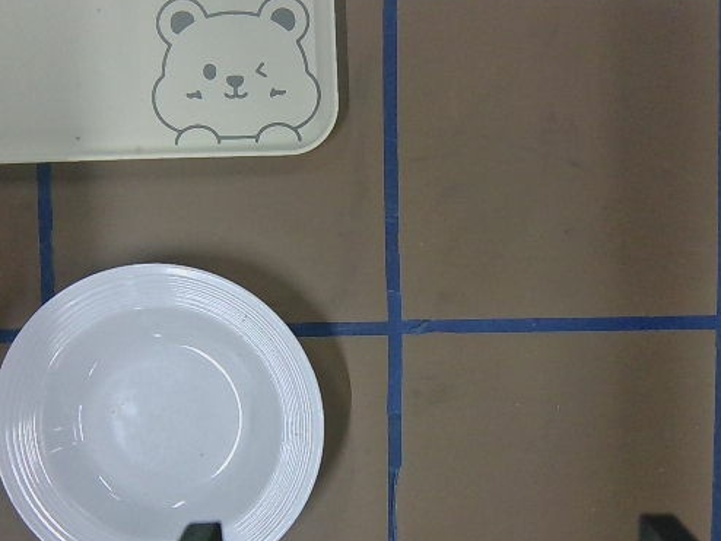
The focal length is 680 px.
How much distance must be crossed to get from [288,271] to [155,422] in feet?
0.47

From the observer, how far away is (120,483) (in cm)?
48.1

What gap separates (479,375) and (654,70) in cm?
24.9

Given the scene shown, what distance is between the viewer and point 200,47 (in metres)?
0.48

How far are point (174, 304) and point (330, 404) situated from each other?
13.1cm

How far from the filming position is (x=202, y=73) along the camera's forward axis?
18.81 inches

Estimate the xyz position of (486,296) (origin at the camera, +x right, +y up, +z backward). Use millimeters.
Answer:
(91, -19, -486)

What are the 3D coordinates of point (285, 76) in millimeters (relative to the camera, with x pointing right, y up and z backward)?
(-52, 135, -478)

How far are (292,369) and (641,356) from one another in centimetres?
25.1

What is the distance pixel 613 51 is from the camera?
47.7 cm

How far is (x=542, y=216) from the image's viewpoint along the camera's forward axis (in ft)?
1.58

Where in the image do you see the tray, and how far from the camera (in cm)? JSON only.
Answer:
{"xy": [53, 56], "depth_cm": 47.8}

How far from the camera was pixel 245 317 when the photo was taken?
1.503ft

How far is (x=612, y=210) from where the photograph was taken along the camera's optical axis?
482 millimetres

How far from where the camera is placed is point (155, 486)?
19.06 inches

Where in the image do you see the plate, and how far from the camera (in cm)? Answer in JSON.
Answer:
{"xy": [158, 442], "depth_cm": 48.6}
